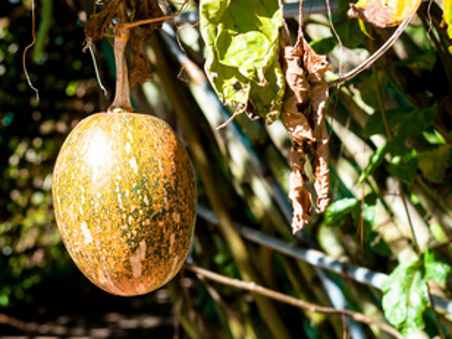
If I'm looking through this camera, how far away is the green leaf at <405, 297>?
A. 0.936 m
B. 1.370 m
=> B
